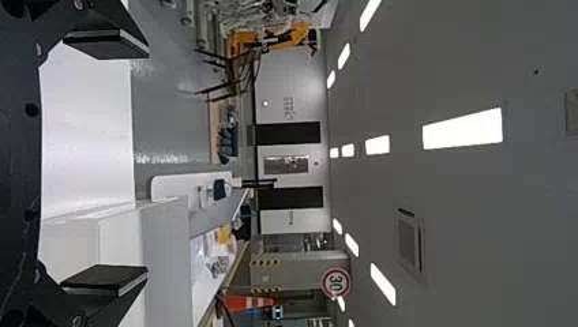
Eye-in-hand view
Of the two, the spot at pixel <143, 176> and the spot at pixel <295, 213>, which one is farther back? the spot at pixel <295, 213>
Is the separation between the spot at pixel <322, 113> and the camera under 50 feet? yes
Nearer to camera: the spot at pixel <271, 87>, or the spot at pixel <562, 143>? the spot at pixel <562, 143>
